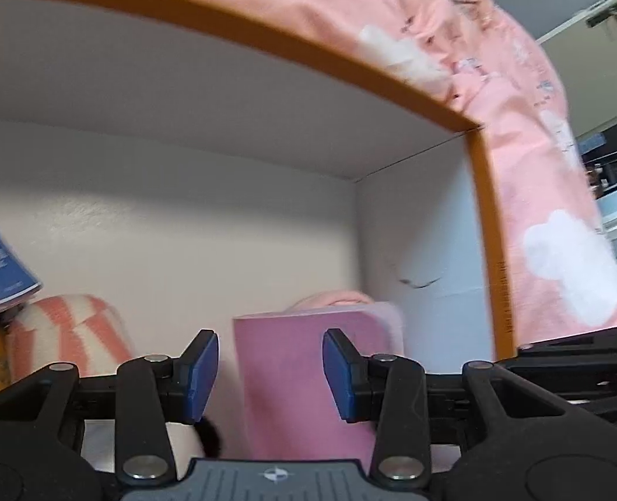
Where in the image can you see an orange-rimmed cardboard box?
(179, 11)

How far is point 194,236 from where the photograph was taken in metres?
0.23

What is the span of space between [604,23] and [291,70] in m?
2.30

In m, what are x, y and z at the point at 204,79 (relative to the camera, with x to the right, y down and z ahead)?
(-0.045, -0.075, 0.176)

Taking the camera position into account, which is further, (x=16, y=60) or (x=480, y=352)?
(x=480, y=352)

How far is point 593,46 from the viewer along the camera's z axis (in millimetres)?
1700

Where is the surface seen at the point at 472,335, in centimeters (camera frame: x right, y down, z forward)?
(9.9, 5.2, 24.5)

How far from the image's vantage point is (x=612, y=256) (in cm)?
36.4

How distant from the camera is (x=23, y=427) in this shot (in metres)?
0.06

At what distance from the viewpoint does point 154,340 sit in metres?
0.20

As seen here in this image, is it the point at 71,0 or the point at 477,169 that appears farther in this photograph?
the point at 477,169

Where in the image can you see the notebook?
[302,373]

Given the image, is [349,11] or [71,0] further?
[349,11]

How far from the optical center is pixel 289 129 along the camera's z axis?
0.24 meters

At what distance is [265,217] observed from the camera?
27.0cm

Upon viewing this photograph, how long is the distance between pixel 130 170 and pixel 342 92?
119mm

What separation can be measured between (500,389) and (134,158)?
206 mm

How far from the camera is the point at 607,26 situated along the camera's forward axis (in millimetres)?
1567

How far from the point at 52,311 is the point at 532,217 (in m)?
0.38
